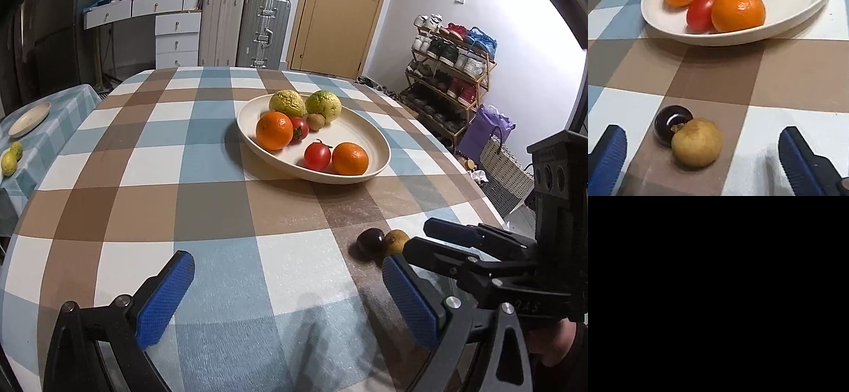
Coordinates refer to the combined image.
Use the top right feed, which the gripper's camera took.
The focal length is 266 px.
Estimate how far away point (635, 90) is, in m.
0.21
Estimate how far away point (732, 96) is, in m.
0.18
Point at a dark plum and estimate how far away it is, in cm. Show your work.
Location: (671, 121)
Endpoints: (657, 138), (682, 106)
Span in the image = sqrt((682 - 657)^2 + (138 - 106)^2) = 41 px
Real span: about 2.5 cm
Depth = focal length * real span / span in the image = 266 * 2.5 / 41 = 16.2 cm
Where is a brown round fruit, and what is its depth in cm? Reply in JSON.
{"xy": [696, 143], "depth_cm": 13.4}
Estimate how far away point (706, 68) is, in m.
0.20
